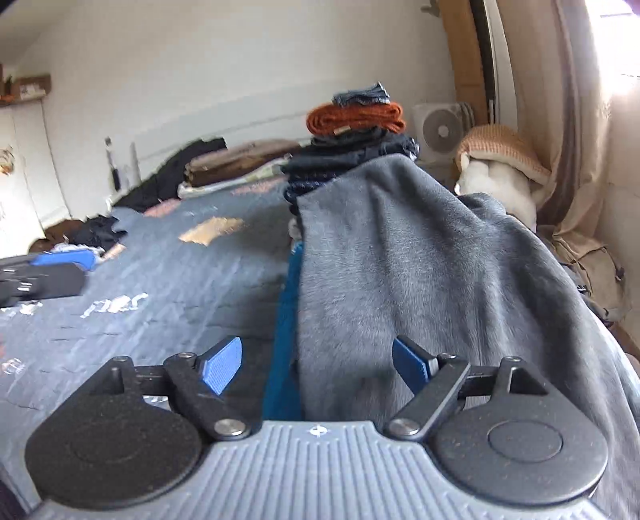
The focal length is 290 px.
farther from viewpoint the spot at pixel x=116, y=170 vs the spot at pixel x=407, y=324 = spot at pixel x=116, y=170
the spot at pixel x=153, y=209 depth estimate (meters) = 1.41
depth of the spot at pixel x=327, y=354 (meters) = 0.18
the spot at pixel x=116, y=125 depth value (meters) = 1.73
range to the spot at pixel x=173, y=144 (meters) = 1.74
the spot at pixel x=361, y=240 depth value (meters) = 0.28
